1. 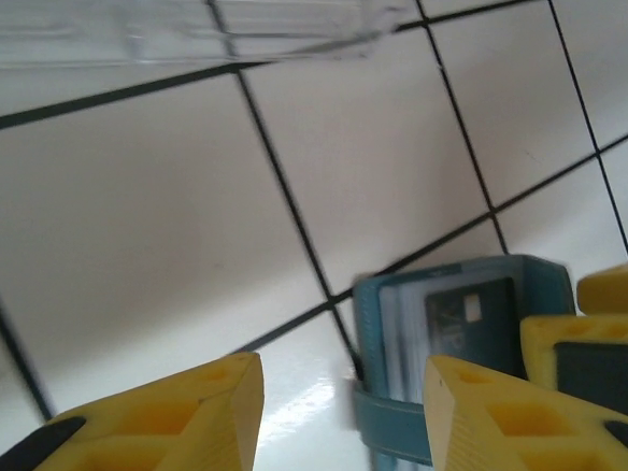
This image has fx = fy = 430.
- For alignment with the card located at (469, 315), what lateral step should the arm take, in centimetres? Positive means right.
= +5.8
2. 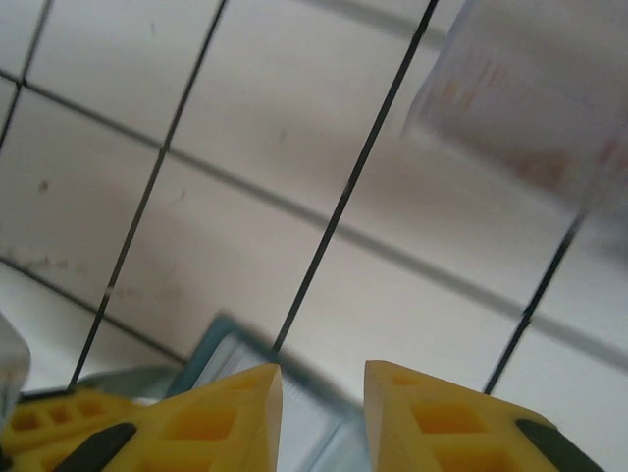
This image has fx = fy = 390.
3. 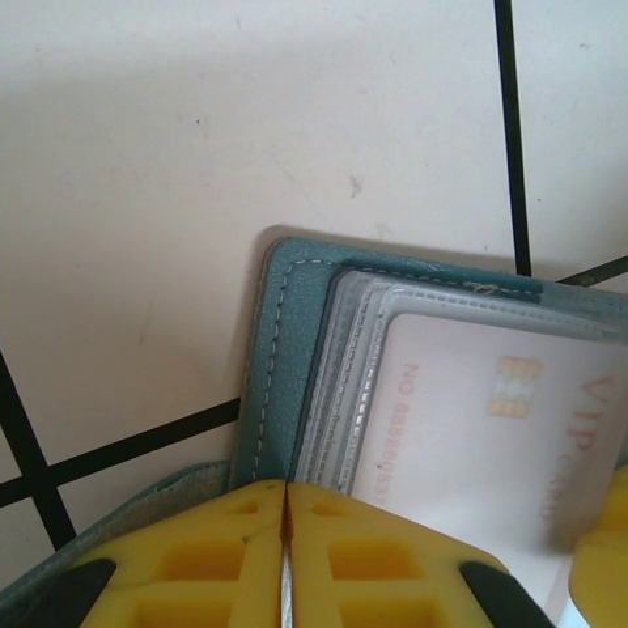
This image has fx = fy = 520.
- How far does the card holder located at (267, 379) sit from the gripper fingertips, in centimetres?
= 2.4
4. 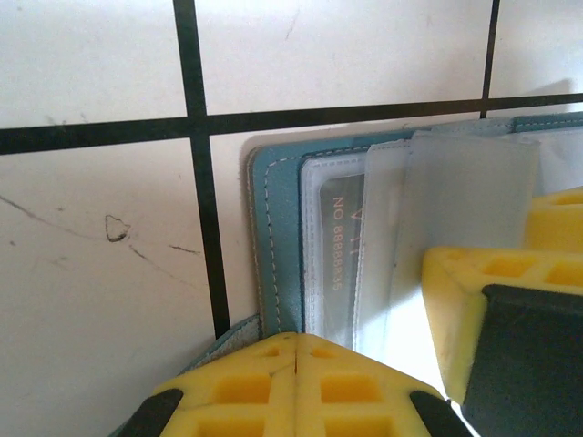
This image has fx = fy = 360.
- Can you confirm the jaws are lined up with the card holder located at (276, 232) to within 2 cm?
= No
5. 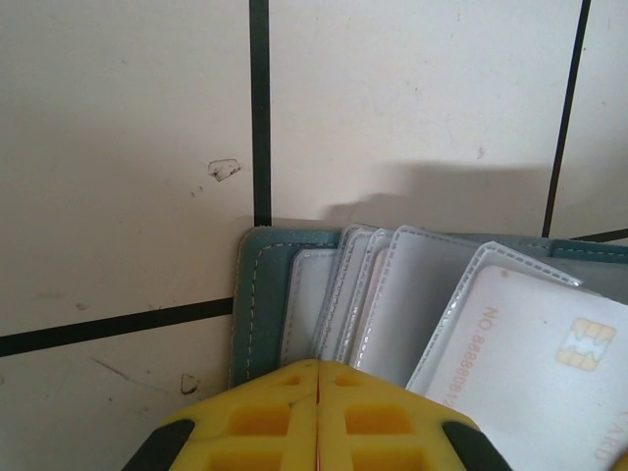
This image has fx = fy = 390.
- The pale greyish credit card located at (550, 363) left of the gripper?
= No
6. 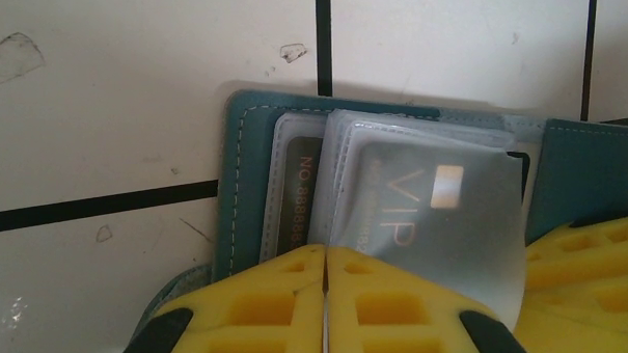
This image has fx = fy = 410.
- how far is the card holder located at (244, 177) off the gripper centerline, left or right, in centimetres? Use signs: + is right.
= -1.8
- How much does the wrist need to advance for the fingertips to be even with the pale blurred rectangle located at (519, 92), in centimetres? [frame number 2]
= 11.8
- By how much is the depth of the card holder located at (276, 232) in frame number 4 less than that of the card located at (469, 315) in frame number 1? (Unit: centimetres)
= 10.8
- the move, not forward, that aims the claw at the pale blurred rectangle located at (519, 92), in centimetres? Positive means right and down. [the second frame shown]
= (+9.1, -5.4)
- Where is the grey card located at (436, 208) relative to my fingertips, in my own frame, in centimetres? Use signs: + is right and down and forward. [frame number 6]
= (+2.7, -0.8, +1.1)
